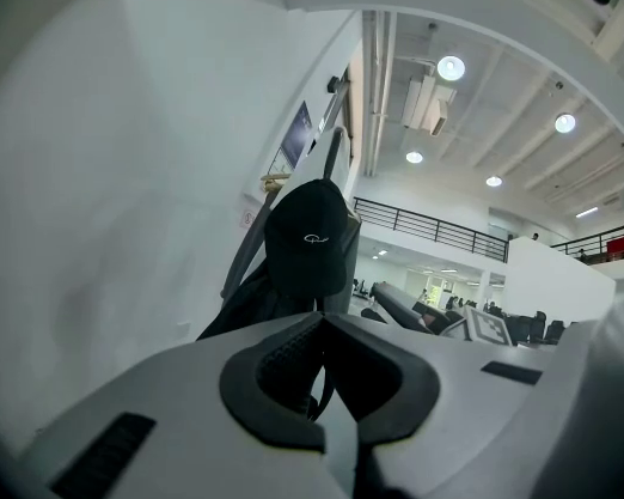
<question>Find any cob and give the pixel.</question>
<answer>not found</answer>
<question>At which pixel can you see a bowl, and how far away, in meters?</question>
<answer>no bowl in this image</answer>
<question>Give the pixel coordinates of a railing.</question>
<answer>x=428, y=227</answer>
